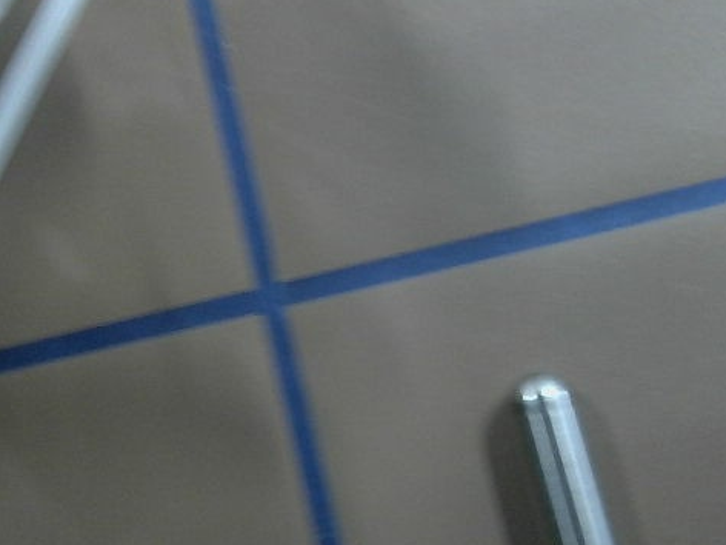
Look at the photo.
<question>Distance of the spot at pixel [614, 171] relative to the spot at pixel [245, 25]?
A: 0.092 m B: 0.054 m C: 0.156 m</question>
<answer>C</answer>
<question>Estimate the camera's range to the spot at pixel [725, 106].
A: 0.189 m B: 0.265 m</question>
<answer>B</answer>
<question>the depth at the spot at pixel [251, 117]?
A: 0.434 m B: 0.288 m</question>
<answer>B</answer>
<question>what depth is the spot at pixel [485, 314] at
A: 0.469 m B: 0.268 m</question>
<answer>B</answer>
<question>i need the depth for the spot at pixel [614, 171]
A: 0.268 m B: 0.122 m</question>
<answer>A</answer>
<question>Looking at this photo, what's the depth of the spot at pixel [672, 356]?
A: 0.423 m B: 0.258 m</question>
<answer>B</answer>
